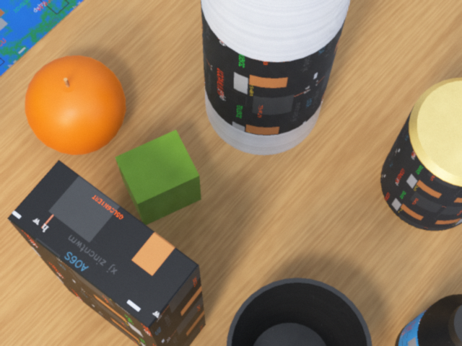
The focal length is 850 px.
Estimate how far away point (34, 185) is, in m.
0.628
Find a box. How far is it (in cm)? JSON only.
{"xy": [112, 260], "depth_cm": 41.9}
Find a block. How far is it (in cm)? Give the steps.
Location: (159, 177)
Endpoints: (128, 191), (192, 162)
Span in pixels = √((192 − 128)² + (191 − 162)²) = 70 px
True span ≈ 4.7 cm
Depth = focal length × true span / span in pixels = 850 × 4.7 / 70 = 57.1 cm
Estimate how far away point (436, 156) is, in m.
0.521
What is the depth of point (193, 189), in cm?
59.7
